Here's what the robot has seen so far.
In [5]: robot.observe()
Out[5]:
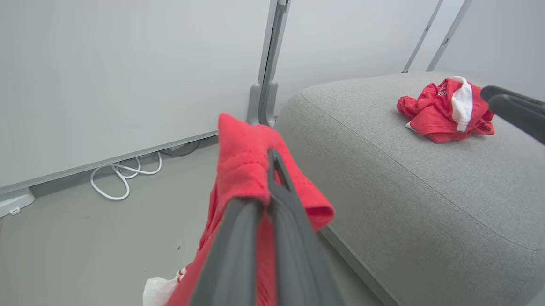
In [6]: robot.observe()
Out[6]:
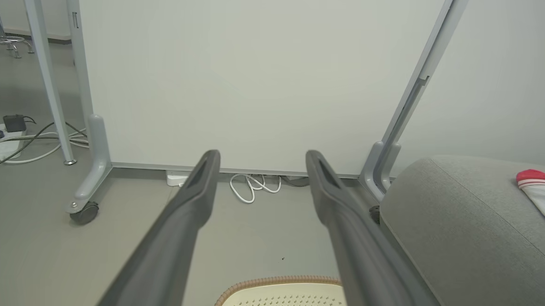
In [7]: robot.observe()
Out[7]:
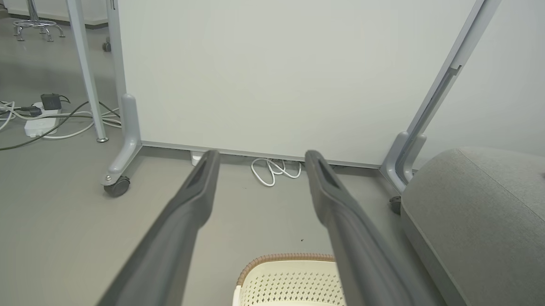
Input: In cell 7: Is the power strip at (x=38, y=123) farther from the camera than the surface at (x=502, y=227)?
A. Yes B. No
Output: A
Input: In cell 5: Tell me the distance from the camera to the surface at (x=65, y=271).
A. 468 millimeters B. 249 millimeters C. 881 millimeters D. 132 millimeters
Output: A
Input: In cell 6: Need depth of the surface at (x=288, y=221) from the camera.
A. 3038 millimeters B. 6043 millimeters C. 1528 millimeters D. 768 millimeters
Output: D
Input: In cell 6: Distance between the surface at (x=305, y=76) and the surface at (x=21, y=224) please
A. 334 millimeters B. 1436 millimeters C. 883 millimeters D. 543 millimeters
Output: C
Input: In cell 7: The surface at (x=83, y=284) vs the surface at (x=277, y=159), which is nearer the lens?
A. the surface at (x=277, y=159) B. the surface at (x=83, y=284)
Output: B
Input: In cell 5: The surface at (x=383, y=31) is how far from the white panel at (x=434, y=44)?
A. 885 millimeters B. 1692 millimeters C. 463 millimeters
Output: C
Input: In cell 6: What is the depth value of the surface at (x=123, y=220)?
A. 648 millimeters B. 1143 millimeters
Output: A
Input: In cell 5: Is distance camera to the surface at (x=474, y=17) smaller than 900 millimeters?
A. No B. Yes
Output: A
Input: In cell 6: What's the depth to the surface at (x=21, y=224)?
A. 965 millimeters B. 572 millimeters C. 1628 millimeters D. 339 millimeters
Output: B
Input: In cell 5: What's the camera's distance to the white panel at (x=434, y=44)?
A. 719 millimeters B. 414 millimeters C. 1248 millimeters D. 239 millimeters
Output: C
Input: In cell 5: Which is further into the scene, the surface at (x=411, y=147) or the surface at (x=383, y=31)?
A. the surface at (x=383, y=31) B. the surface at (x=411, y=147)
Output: A
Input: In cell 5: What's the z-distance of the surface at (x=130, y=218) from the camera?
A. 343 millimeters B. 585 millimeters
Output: B
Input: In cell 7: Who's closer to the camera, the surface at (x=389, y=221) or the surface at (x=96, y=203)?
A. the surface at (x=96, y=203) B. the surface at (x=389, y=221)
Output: A
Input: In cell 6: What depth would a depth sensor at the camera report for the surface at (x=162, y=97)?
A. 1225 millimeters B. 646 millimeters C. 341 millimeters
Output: B
